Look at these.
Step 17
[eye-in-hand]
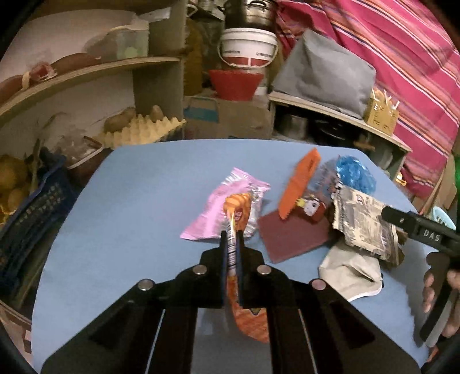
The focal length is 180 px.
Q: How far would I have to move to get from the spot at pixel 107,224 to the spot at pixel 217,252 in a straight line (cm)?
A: 19.9
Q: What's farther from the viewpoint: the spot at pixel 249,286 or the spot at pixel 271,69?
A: spot at pixel 271,69
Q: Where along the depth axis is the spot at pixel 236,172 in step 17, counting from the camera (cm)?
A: 24.8
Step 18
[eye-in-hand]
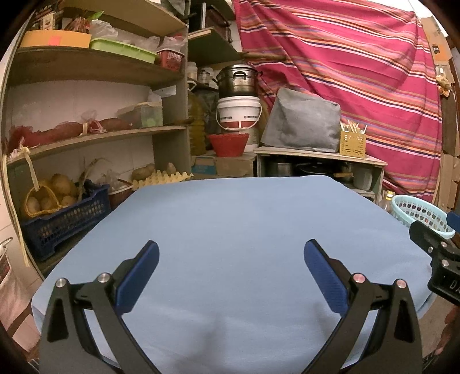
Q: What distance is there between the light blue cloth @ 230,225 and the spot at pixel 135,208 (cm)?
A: 27.4
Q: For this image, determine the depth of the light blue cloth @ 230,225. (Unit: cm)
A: 34.3
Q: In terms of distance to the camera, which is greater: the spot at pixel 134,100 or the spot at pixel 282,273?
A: spot at pixel 134,100
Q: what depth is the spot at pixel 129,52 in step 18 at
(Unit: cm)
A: 45.1
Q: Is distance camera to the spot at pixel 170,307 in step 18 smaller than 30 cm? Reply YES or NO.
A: YES
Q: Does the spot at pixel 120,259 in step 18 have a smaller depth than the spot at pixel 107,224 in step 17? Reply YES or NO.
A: NO
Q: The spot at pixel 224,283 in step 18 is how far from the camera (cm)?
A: 20.4
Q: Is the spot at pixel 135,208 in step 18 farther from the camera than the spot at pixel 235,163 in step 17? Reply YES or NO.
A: YES
